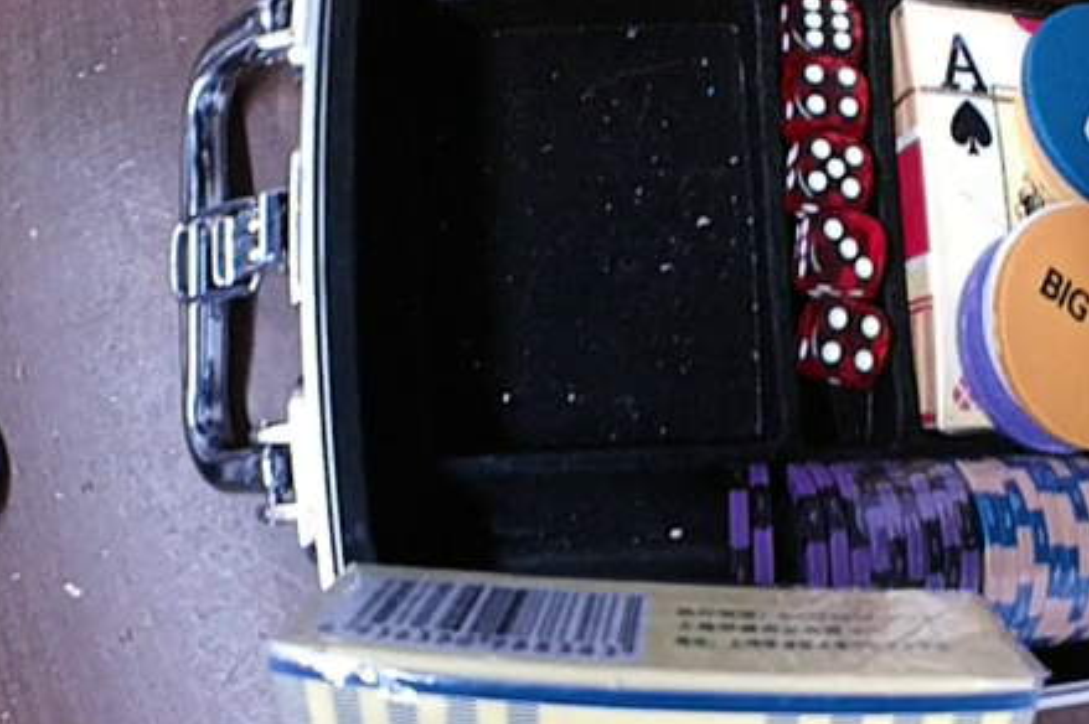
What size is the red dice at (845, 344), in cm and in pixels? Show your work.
Actual size: about 1.8 cm
Edges: (845, 298), (845, 388)
Apparent size = 388 - 298 = 90 px
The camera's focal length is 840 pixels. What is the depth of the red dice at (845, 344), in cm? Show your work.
Distance = focal length * actual size / apparent size = 840 * 1.8 / 90 = 16.8 cm
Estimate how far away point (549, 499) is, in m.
0.167
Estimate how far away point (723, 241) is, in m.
0.171
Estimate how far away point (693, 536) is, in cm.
16.2
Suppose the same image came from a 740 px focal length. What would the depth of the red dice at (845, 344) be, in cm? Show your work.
Distance = focal length * actual size / apparent size = 740 * 1.8 / 90 = 14.8 cm
